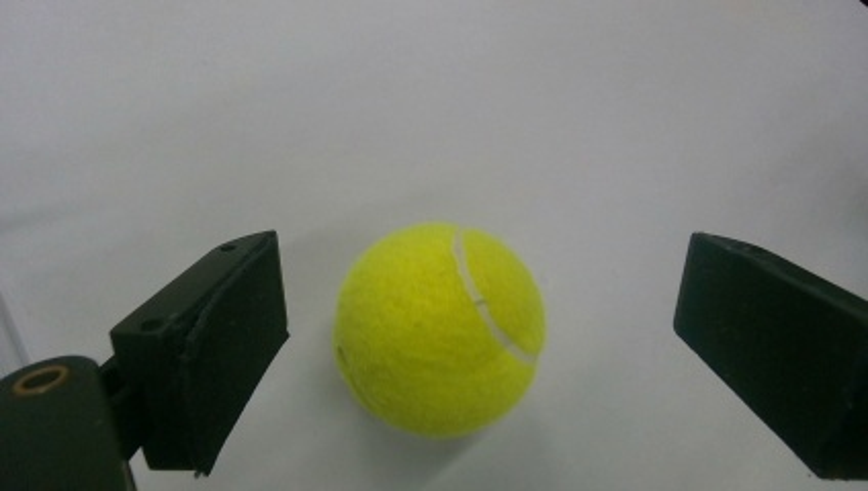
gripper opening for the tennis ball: 2.4 inches.
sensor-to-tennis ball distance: 4.5 inches.
